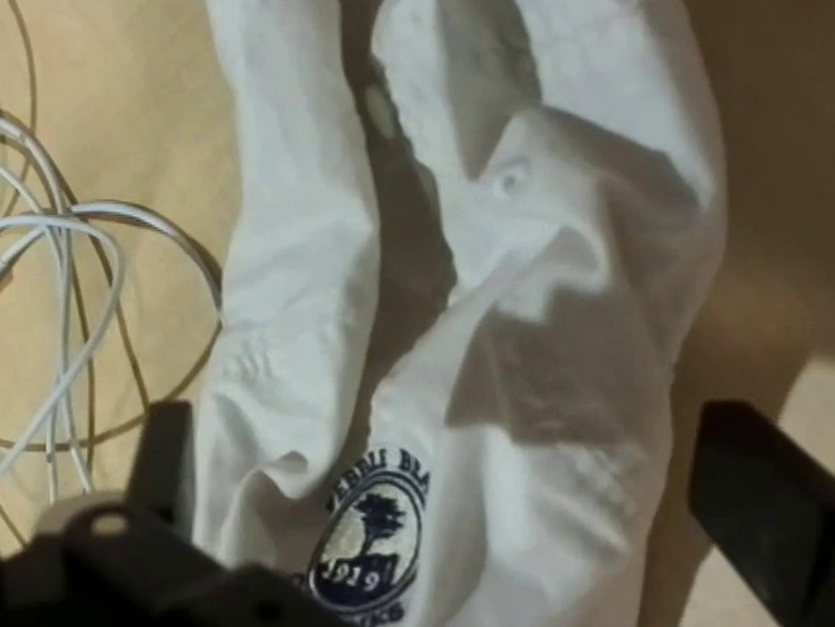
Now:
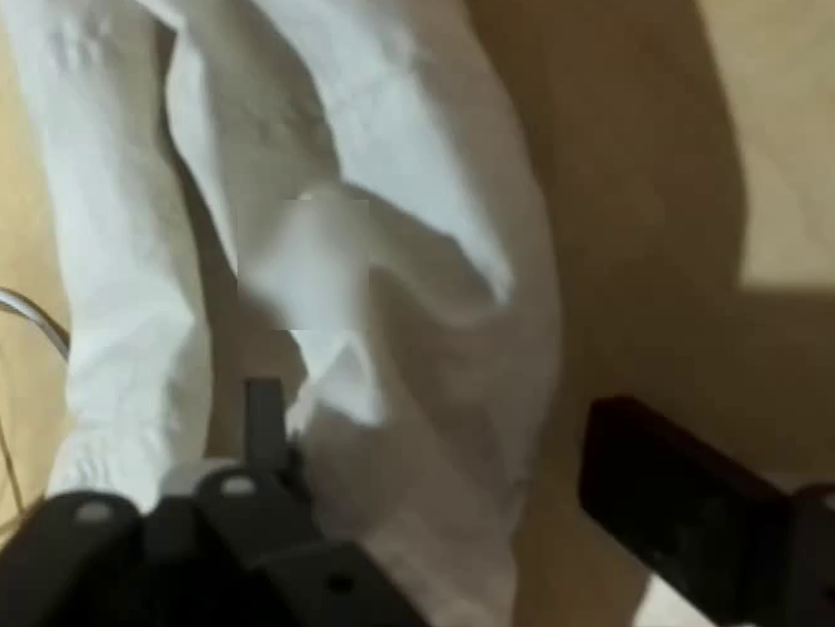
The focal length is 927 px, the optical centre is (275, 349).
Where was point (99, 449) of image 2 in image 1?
[258, 346]
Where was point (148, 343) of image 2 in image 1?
[325, 248]
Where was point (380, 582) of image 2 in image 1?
on the gripper
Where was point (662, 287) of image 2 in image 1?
[803, 204]
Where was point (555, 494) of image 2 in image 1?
[691, 383]
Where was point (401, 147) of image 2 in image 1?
[620, 76]
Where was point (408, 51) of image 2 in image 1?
out of view
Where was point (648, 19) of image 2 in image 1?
out of view
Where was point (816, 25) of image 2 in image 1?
out of view
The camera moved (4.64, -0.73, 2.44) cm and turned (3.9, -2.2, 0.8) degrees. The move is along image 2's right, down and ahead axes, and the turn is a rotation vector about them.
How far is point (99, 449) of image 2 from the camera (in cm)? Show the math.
In image 1: (258, 346)
Lens distortion: small
Without the rotation = (258, 346) rotated by (-3.9, 2.2, -0.8) degrees = (294, 409)
Shift in x = 294 − 99 = 195 px
Pixels from centre = 294 − 275 = 19 px
Depth = (focal length × move right − pixels from centre × move ahead) / shift = (927 × 4.64 − 19 × 2.44) / 195 = (4301.28 − 46.36) / 195 = 4254.92 / 195 = 21.8 cm
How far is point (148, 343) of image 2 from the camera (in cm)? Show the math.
In image 1: (325, 248)
Lens distortion: small
Without the rotation = (325, 248) rotated by (-3.9, 2.2, -0.8) degrees = (359, 310)
Shift in x = 359 − 148 = 211 px
Pixels from centre = 359 − 275 = 84 px
Depth = (focal length × move right − pixels from centre × move ahead) / shift = (927 × 4.64 − 84 × 2.44) / 211 = (4301.28 − 204.96) / 211 = 4096.32 / 211 = 19.4 cm
